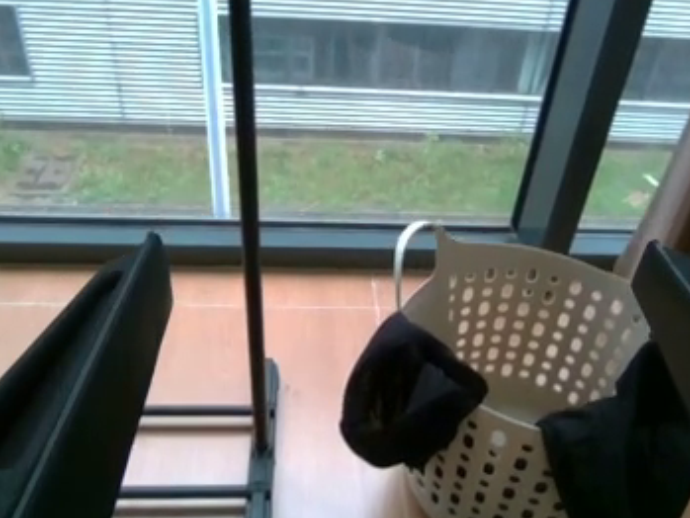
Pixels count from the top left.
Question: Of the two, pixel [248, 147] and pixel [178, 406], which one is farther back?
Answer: Pixel [178, 406].

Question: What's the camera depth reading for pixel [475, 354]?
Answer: 111.8 cm.

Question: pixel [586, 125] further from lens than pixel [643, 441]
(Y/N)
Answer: Y.

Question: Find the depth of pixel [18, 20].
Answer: 124.8 cm.

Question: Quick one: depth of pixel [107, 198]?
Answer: 140.9 cm.

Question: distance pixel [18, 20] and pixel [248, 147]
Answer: 76.9 cm.

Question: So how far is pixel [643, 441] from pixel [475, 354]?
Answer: 42.3 cm.

